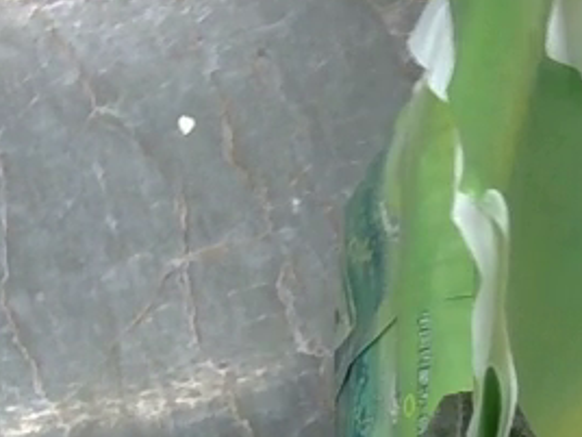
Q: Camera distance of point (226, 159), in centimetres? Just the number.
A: 41.2
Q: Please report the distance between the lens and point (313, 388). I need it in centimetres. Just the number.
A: 40.6
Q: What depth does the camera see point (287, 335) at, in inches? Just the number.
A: 16.0
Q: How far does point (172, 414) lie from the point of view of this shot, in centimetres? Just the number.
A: 41.0
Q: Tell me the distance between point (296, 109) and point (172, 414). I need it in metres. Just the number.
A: 0.139
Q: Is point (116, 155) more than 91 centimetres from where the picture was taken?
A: no
